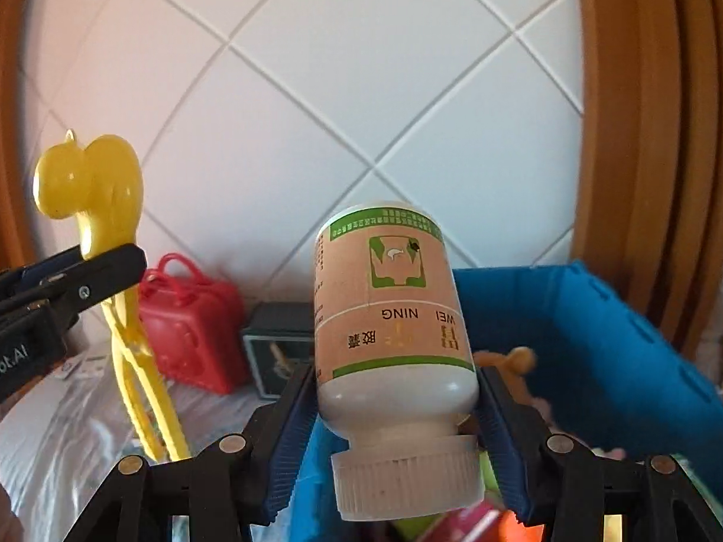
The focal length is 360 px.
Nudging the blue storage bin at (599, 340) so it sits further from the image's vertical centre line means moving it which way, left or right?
right

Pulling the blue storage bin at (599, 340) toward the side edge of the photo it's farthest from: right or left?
left

